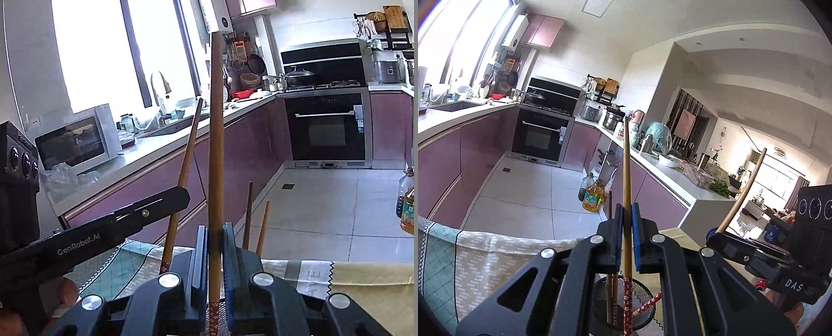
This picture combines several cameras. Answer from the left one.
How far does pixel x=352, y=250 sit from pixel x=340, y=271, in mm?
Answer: Straight line: 1170 millimeters.
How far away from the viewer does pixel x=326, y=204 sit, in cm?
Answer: Pixel x=326, y=204 sits about 174.2 centimeters away.
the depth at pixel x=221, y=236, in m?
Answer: Looks like 0.116 meters.
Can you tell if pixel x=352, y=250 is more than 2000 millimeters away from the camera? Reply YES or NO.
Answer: NO
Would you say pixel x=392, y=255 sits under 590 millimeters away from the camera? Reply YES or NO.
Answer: NO
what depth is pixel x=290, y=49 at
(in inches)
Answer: Around 94.7 inches.
